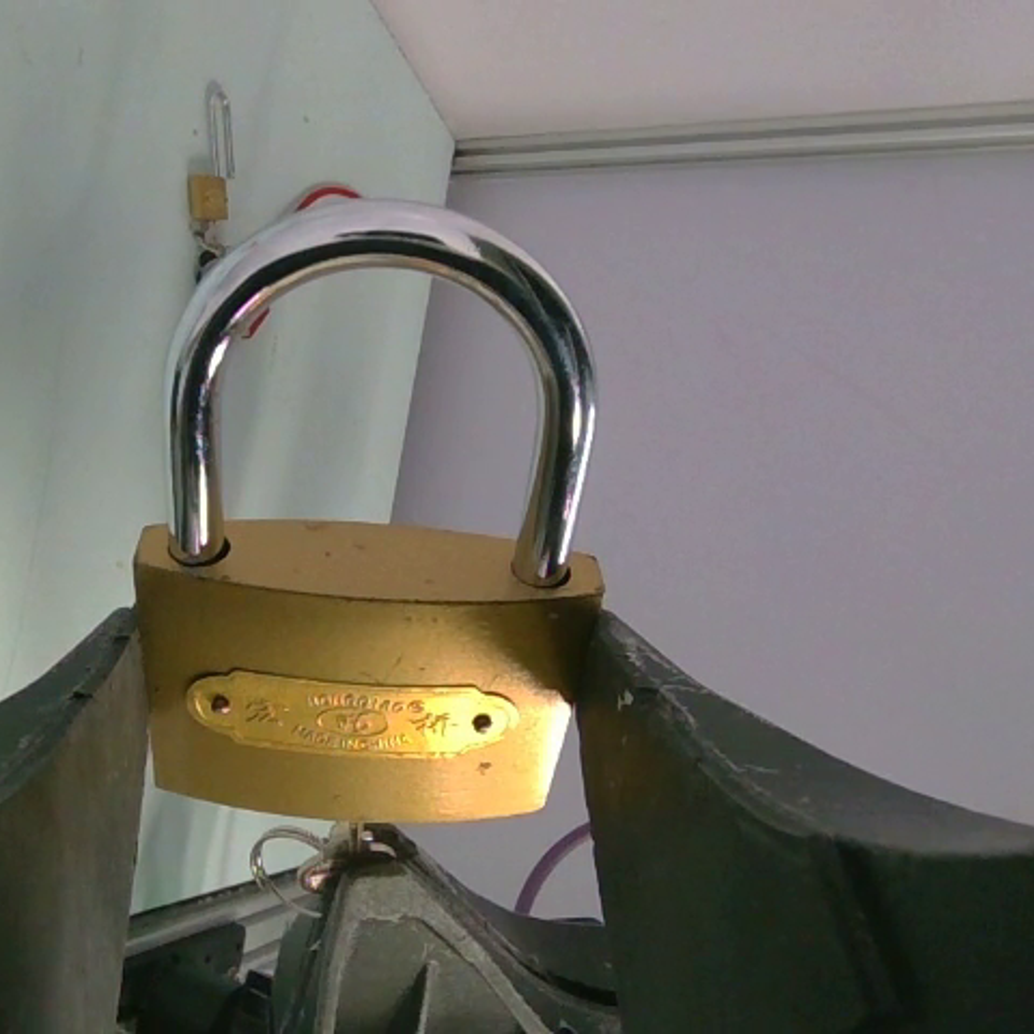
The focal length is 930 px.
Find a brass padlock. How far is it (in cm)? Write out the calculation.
Pixel: (367, 647)
Edges: (173, 511), (576, 511)
Size in the image = 576 - 173 = 403 px
Real size ≈ 5.5 cm
Distance from the camera = focal length * real size / size in the image = 930 * 5.5 / 403 = 12.7 cm
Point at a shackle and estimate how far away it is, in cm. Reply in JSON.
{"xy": [354, 235], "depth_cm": 10.4}
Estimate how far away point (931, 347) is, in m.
0.780
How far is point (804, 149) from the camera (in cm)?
84.3
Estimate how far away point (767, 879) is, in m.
0.072
